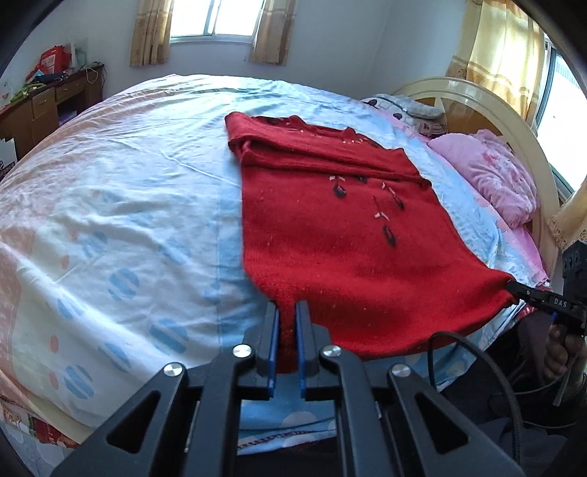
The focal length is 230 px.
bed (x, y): (110, 176)
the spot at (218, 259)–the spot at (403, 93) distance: 2036 mm
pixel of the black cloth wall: no black cloth wall in view
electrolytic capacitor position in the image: not visible
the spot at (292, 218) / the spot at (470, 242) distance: 352 mm
